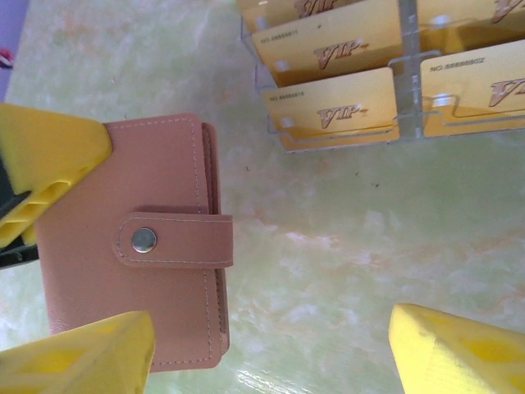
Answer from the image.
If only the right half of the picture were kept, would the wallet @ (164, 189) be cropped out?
yes
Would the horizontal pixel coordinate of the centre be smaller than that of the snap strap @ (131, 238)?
no
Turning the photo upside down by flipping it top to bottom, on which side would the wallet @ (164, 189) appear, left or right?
left
